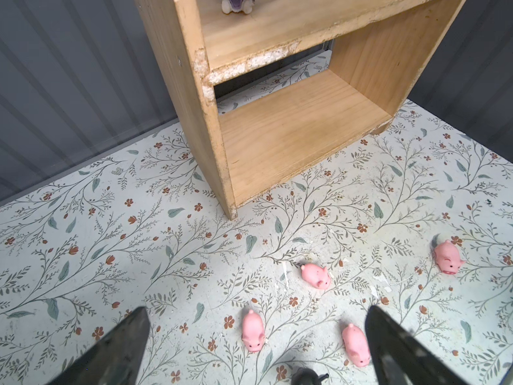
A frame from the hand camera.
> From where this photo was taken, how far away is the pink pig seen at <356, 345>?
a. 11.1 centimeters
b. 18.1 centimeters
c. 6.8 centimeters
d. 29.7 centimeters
d.
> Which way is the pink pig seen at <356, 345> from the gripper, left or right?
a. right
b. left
a.
